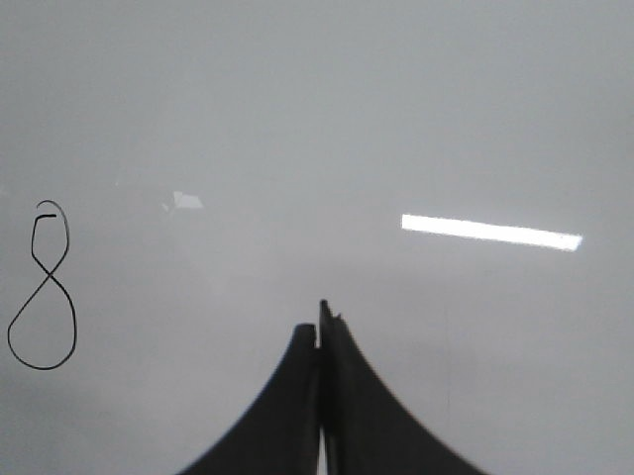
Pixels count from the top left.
<question>what is distance between the point at (340, 405) and the point at (577, 307)
(Unit: inches)</question>
<answer>Best guess: 12.1 inches.</answer>
<question>Please identify which of the point at (533, 168) and the point at (138, 377) is nearest the camera.</question>
<answer>The point at (533, 168) is closer.</answer>
<question>what is distance of the point at (581, 437) to the camera
(Unit: inches)</question>
<answer>12.7 inches, roughly.</answer>
